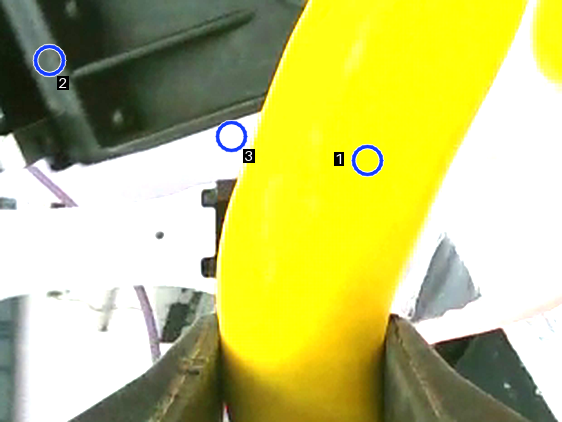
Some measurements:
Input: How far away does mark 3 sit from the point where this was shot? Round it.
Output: Somewhere near 0.81 meters.
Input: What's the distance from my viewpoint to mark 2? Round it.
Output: I'd estimate 0.18 meters.
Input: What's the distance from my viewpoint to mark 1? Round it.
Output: The depth is 0.11 meters.
